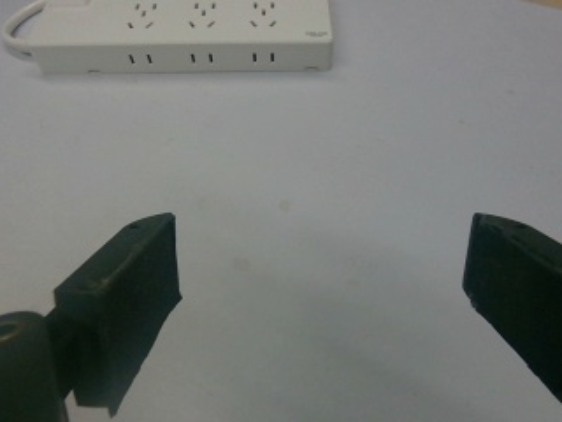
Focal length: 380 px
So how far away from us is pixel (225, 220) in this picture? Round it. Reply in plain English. Along the camera's viewing axis, pixel (225, 220) is 21 centimeters out.
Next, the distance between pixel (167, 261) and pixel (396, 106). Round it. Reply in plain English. The vector from pixel (167, 261) to pixel (396, 106) has a length of 22 centimeters.
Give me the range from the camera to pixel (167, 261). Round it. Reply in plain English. Pixel (167, 261) lies at roughly 9 centimeters from the camera.
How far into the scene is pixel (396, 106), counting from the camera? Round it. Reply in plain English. In this image, the depth of pixel (396, 106) is roughly 26 centimeters.
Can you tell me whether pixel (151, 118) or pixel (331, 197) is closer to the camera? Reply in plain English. Of pixel (151, 118) and pixel (331, 197), the lower depth value goes to pixel (331, 197).
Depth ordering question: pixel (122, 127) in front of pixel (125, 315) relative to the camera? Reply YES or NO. NO
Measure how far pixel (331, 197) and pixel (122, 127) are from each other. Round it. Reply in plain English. The distance of pixel (331, 197) from pixel (122, 127) is about 15 centimeters.
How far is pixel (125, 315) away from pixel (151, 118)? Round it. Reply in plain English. Going straight from pixel (125, 315) to pixel (151, 118) covers 21 centimeters.
